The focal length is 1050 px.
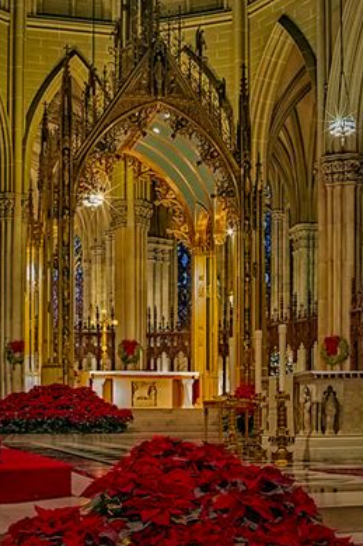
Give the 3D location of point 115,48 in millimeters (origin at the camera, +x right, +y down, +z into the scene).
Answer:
(-1048, -3549, 16789)

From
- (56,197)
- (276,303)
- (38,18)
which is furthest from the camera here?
(276,303)

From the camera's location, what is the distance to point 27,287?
16.6 meters

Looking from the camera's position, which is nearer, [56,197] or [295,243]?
[56,197]

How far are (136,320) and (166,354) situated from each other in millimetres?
1102

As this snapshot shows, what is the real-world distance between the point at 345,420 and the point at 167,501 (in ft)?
21.6

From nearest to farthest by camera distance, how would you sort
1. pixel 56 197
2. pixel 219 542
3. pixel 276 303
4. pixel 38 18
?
1. pixel 219 542
2. pixel 56 197
3. pixel 38 18
4. pixel 276 303

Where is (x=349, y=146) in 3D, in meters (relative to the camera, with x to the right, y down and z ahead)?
(3.07, -2.29, 19.37)

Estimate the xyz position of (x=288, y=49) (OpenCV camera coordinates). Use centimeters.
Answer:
(226, -473, 2263)

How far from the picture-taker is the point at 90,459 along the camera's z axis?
27.1ft

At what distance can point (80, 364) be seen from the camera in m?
24.1

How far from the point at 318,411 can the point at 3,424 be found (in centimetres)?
467

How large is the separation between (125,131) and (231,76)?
289 inches

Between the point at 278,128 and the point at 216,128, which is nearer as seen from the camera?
the point at 216,128

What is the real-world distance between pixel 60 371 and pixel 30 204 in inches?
125

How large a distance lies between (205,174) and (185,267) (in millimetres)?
9960

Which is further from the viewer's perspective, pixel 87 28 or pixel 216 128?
pixel 87 28

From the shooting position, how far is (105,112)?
15831 mm

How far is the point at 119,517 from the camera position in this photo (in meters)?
2.97

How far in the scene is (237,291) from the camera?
16.8 m

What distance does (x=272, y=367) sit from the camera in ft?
74.7

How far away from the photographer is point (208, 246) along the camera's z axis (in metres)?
18.4

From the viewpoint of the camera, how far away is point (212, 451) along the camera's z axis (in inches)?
131
